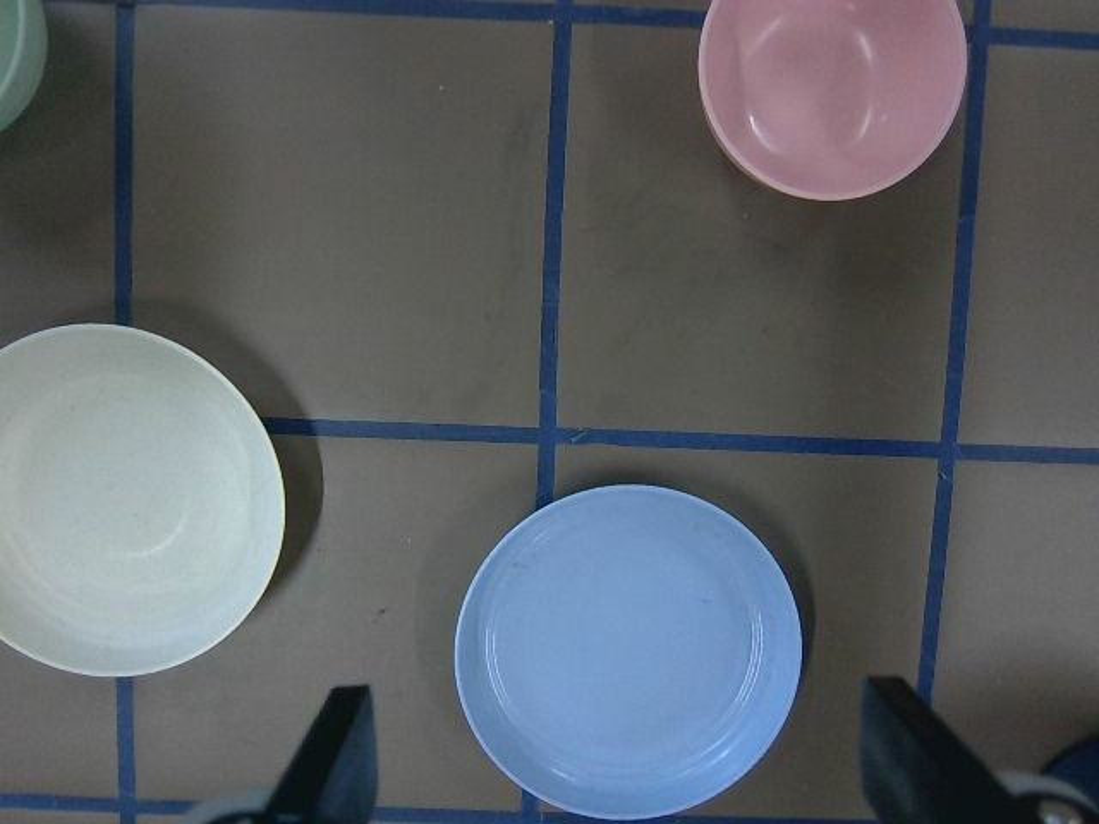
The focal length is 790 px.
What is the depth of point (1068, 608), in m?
0.483
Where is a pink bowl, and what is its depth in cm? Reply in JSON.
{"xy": [830, 95], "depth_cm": 44.3}
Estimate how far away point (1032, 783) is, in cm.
49.3
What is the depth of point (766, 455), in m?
0.472
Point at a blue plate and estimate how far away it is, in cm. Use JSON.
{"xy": [627, 644], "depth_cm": 47.9}
